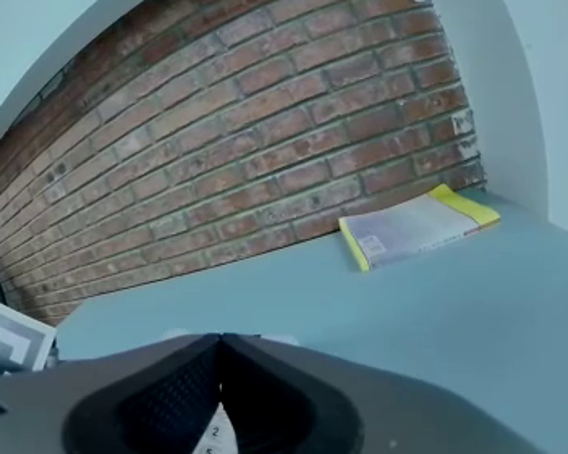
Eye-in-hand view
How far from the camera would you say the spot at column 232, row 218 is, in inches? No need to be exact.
23 inches
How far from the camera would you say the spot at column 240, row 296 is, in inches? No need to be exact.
18 inches
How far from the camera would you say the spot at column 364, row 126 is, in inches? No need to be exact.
20 inches
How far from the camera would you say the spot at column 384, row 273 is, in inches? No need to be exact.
15 inches
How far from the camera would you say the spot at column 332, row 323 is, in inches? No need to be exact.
13 inches
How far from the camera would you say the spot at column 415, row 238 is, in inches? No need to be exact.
16 inches
